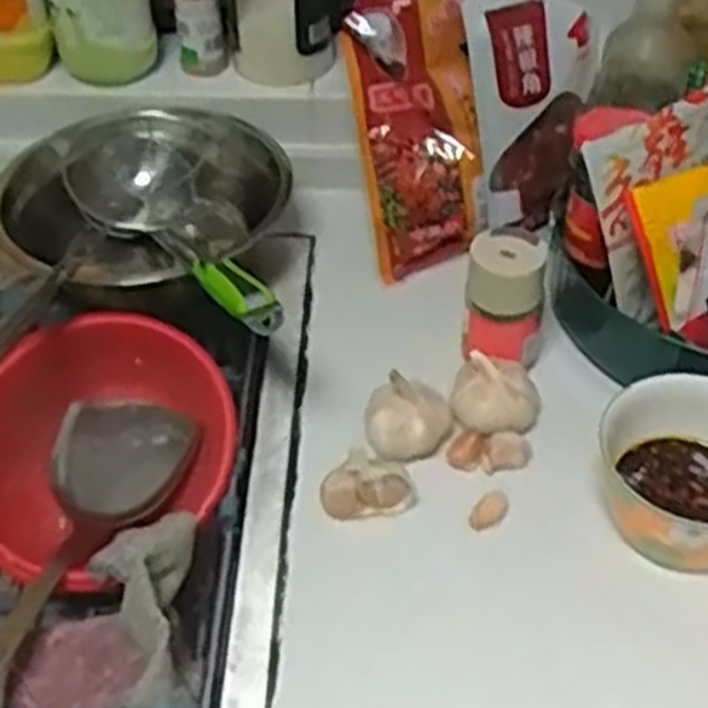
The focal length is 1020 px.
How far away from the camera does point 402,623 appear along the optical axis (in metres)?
0.568

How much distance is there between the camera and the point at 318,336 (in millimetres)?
739

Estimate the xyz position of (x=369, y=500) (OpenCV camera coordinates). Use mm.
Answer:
(10, 88, 613)

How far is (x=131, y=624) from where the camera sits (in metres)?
0.609

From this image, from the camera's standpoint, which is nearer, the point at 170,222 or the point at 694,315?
the point at 694,315

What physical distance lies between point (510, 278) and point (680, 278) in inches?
4.21

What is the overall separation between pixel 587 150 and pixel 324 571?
0.284 meters

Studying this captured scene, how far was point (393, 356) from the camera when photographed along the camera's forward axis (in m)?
0.746

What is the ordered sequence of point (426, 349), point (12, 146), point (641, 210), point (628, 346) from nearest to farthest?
1. point (641, 210)
2. point (628, 346)
3. point (426, 349)
4. point (12, 146)

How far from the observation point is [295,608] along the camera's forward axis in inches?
22.59

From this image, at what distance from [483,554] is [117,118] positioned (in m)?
0.429

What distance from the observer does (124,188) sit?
78.3cm

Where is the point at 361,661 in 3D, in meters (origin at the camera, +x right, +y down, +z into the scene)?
(0.004, 0.164, 0.551)

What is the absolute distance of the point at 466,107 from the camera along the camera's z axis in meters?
0.726

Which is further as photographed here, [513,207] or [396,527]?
[513,207]

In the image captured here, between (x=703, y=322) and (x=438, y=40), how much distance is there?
281 mm

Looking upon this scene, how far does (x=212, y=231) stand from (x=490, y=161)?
238 mm

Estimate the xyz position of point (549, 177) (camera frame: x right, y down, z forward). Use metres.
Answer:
(0.147, -0.133, 0.753)

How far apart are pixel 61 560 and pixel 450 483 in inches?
9.63

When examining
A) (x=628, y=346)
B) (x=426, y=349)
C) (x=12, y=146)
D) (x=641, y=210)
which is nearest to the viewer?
(x=641, y=210)

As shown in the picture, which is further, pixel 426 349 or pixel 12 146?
pixel 12 146

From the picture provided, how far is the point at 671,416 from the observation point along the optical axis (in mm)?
587

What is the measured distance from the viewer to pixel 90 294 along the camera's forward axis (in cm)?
73.1
